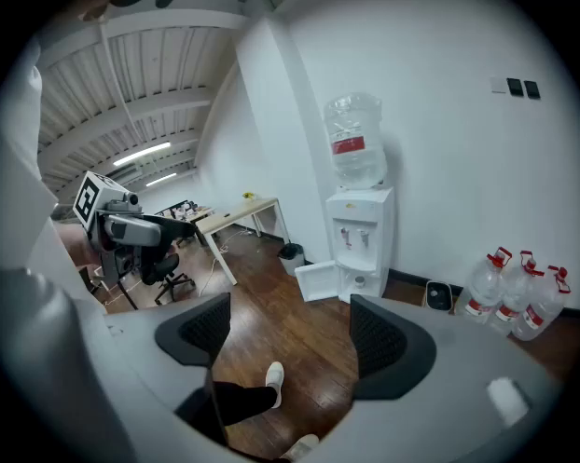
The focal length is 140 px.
How far is point (226, 333) from where the picture was taken? [inches] Roughly is fine.
Close to 3 in.
Judge whether point (291, 344) lies more than 14 in away from the camera.
yes
Camera-to-point (398, 173) range? [inches] Roughly is fine.
29 in or so.
What's the camera's distance to point (407, 127)? [inches] Roughly is fine.
About 22 in.
